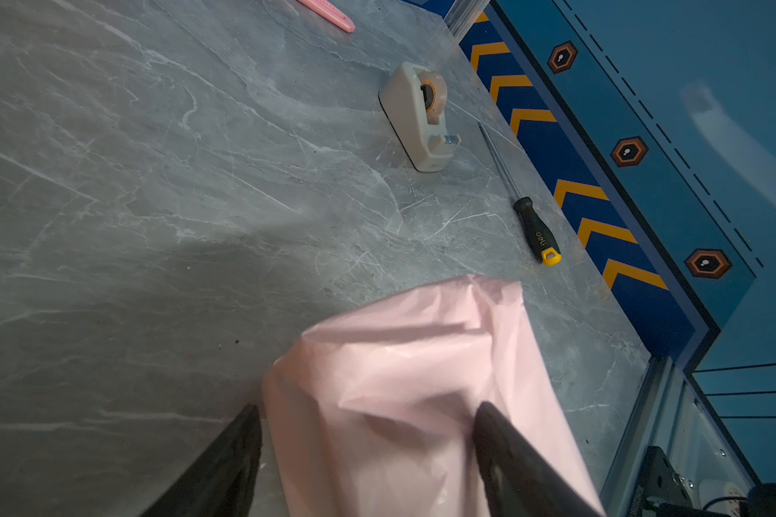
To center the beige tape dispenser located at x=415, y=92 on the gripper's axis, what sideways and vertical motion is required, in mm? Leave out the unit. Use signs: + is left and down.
[-58, -93]

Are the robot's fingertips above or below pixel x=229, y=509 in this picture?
Above

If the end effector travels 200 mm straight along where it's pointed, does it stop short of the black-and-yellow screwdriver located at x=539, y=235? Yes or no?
Yes

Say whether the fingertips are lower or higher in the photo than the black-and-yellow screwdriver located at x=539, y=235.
Lower

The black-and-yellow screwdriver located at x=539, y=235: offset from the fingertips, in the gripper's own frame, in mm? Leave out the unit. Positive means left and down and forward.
[-239, 70, 305]

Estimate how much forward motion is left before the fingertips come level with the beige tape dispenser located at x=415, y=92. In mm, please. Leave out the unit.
315

